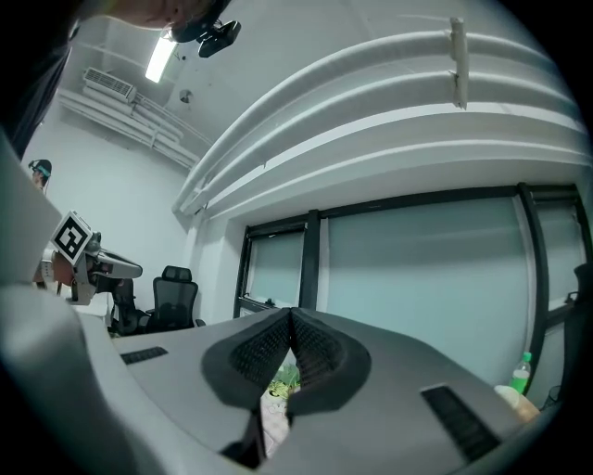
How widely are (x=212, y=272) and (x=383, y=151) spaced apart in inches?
71.18

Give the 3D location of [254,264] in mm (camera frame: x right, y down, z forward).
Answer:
(-469, 308, 1544)

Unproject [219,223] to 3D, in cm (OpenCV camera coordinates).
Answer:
(-94.8, -18.4, 160.6)

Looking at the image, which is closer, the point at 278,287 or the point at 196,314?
the point at 278,287

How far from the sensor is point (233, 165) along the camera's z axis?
951 mm

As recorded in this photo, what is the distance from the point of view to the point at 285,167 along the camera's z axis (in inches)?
37.80

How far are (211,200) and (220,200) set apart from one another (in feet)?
1.084

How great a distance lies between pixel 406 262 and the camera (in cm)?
71.7

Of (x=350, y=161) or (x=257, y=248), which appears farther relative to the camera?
(x=257, y=248)

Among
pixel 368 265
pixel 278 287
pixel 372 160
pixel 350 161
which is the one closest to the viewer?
pixel 372 160

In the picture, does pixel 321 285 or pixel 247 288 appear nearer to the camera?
pixel 321 285

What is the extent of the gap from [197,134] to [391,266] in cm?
288.3

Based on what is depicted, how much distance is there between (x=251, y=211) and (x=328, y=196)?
28.14 inches

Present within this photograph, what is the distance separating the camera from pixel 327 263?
103.4 centimetres

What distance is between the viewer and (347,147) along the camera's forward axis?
2.375 feet

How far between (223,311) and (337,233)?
1381 millimetres

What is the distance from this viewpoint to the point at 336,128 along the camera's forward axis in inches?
24.85

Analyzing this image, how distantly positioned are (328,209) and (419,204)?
65.0 centimetres

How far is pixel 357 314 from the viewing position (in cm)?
80.9

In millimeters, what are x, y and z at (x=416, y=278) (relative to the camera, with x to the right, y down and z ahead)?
(715, 241, 656)

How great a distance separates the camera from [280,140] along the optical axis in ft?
2.349

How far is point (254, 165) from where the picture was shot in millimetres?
909

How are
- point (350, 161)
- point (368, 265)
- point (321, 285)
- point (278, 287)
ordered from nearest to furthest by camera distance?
point (350, 161) < point (368, 265) < point (321, 285) < point (278, 287)
